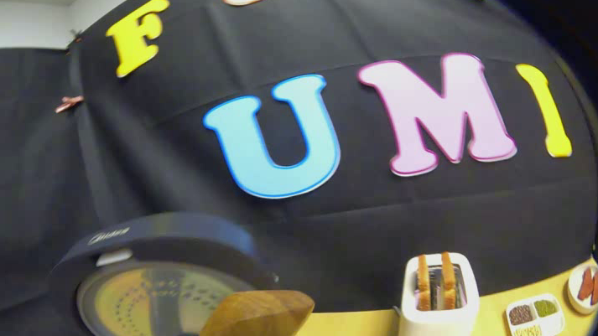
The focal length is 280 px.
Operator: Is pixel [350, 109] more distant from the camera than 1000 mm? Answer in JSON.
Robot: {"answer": false}
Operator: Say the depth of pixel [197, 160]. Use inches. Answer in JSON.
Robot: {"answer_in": 27.5}
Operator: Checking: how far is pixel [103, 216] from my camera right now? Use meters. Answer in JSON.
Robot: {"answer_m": 0.766}
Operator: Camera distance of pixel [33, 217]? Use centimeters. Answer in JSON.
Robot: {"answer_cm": 59.1}
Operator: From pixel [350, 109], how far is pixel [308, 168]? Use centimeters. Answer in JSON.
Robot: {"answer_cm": 18.6}
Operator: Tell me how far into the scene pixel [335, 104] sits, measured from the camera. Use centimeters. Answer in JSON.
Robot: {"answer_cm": 61.3}
